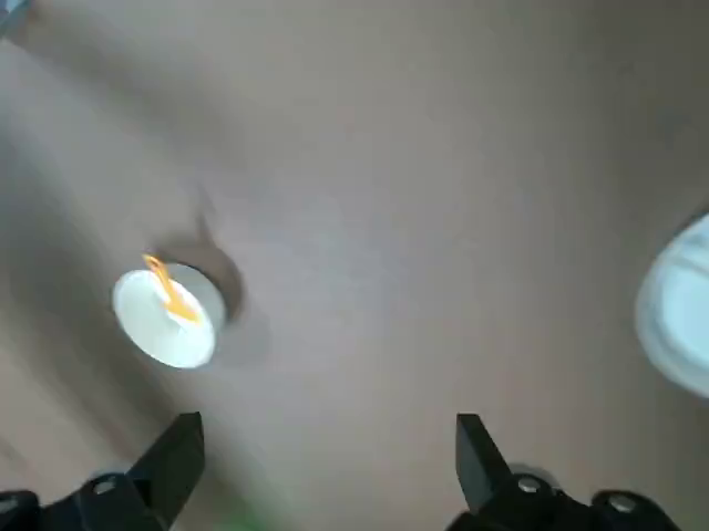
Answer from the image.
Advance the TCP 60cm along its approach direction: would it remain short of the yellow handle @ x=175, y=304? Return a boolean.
False

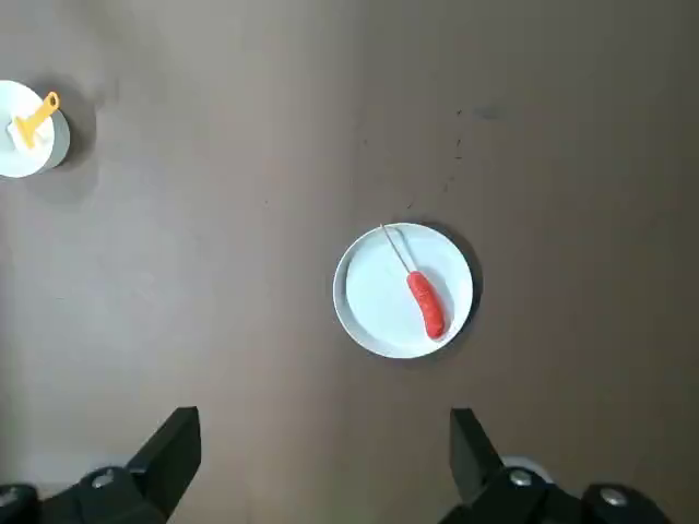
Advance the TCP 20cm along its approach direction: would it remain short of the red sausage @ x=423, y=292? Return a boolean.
True

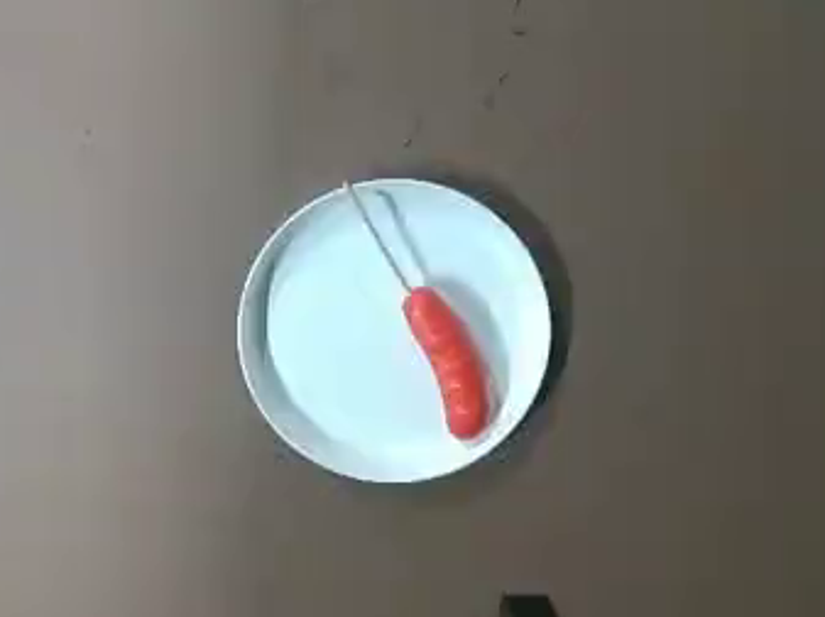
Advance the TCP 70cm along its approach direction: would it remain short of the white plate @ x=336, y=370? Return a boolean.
False

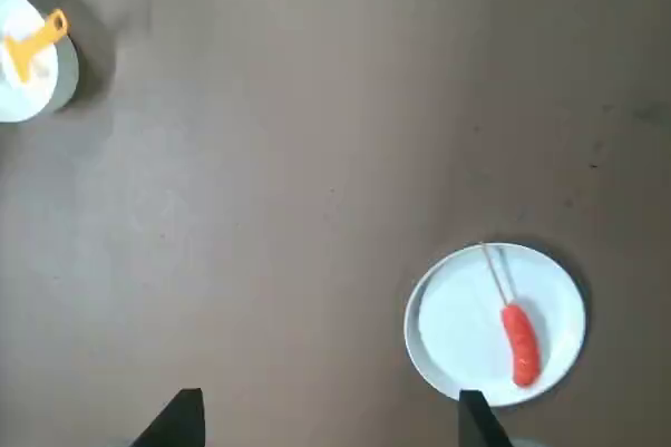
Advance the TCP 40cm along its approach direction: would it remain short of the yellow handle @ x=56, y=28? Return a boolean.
False

